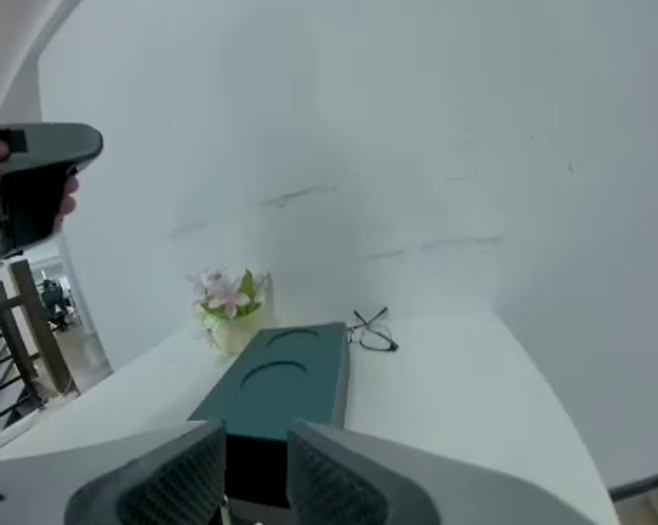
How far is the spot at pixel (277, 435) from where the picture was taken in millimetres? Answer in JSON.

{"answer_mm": 197}

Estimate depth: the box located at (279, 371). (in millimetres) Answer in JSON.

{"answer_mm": 303}

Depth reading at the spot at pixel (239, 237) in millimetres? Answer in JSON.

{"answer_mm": 624}

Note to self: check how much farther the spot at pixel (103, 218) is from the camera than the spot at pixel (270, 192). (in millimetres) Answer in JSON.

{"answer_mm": 113}

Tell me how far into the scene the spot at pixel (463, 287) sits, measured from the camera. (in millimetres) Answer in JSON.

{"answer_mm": 536}

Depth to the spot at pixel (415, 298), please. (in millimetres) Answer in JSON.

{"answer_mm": 561}

